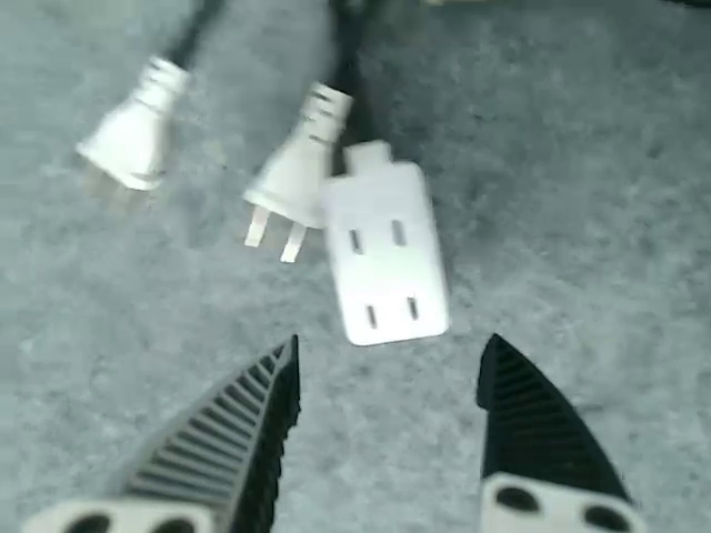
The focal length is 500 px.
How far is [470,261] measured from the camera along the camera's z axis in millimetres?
162

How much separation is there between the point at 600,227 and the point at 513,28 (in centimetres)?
6.3

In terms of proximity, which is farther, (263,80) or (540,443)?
(263,80)

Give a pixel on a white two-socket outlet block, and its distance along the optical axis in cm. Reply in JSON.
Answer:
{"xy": [387, 268], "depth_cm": 15.1}

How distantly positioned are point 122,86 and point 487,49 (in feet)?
0.38

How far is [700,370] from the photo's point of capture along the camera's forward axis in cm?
15.7

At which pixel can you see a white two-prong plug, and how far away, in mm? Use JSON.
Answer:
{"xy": [296, 182], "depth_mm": 159}

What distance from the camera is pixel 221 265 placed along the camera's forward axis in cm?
17.8

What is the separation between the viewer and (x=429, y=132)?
0.15 meters

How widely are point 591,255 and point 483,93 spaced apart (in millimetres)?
59

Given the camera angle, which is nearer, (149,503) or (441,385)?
(149,503)

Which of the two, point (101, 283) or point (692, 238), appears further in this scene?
point (101, 283)

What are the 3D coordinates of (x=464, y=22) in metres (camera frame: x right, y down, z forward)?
(0.032, -0.070, 0.143)

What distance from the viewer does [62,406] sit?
0.21 metres

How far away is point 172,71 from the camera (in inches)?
6.30

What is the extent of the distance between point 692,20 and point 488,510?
0.14 metres

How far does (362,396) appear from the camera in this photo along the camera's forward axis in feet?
0.60

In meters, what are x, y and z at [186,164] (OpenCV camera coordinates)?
(-0.057, -0.035, 0.171)

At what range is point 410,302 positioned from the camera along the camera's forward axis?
15.3 cm
